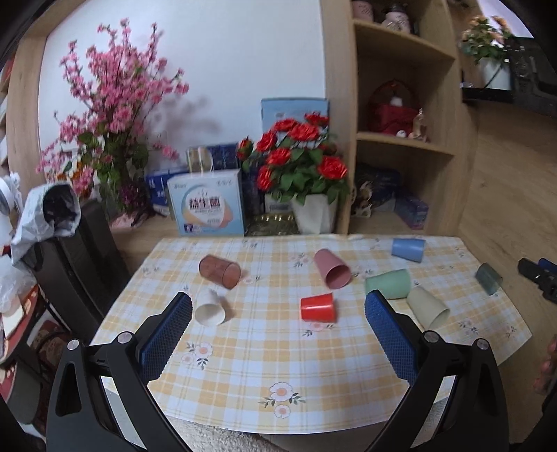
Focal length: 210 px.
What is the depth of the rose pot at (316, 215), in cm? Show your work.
Real size ≈ 13.8 cm
Edges: (294, 215), (335, 213)
Size in pixels = √((335 - 294)² + (215 - 213)²) = 41 px
Depth = focal length · real size / size in pixels = 210 · 13.8 / 41 = 70.7 cm
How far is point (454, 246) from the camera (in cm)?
62.5
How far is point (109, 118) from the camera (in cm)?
60.0
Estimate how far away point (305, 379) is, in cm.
30.7
